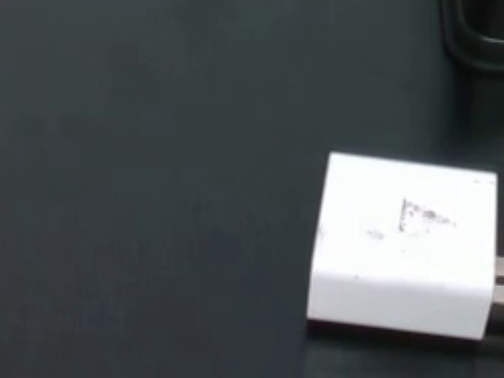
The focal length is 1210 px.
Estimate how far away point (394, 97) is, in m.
0.445
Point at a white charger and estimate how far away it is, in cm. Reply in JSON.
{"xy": [402, 260], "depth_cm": 34.9}
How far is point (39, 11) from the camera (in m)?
0.458
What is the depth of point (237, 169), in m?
0.407
